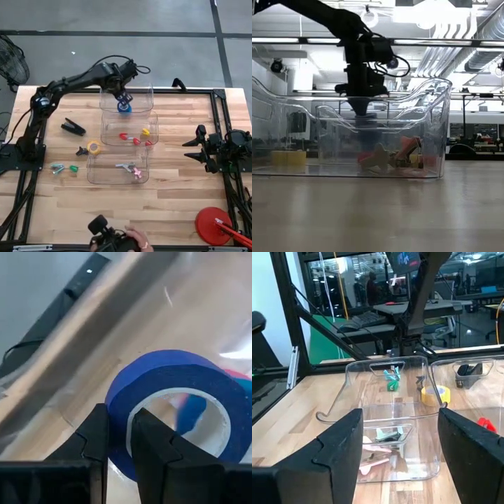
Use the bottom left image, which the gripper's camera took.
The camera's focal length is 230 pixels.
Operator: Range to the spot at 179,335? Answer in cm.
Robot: 22.5 cm
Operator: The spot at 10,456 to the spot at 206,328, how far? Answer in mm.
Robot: 252 mm
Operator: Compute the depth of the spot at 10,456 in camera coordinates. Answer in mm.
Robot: 248 mm
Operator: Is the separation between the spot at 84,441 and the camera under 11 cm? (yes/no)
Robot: yes
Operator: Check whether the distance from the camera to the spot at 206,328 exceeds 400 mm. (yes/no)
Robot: no
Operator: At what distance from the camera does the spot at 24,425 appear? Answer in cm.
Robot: 24.2 cm
